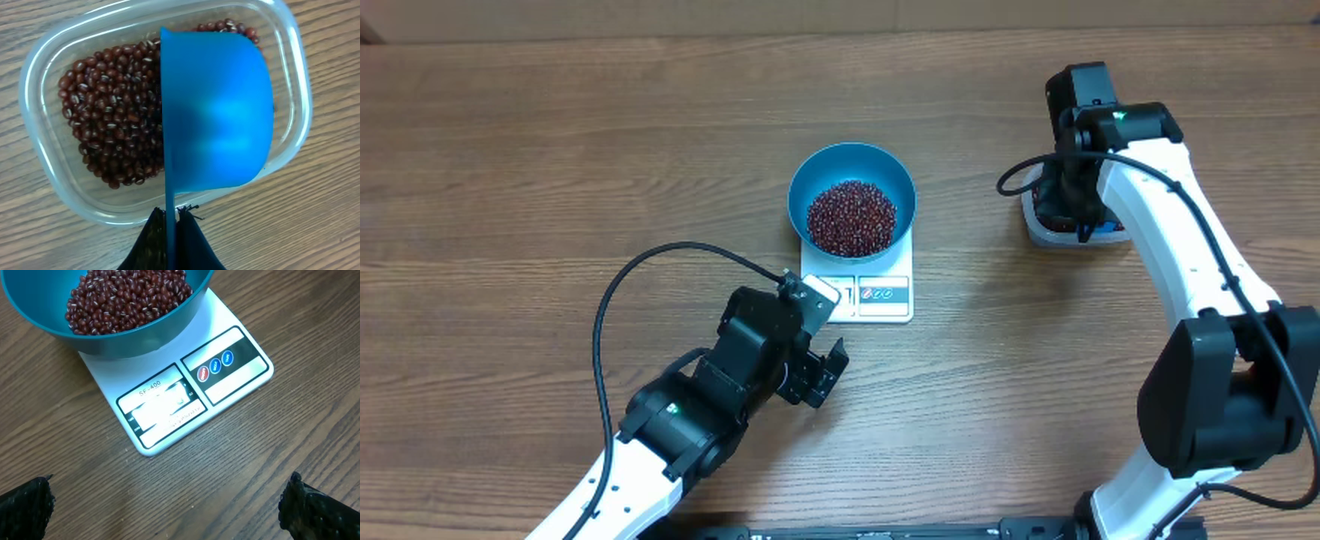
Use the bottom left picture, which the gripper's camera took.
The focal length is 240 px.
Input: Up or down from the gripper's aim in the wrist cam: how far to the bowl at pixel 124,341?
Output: 1.5 inches up
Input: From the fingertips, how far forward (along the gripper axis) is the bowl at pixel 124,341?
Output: Approx. 3.8 inches
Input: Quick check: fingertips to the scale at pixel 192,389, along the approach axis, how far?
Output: Approx. 5.6 inches
